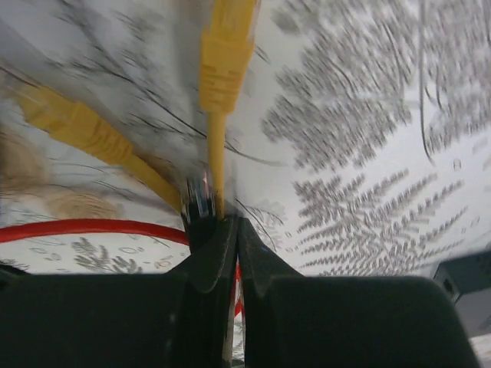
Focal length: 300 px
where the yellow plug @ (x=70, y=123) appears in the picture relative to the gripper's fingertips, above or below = Above
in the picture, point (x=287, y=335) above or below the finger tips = Below
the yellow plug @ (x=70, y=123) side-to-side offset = Left 2.0 inches
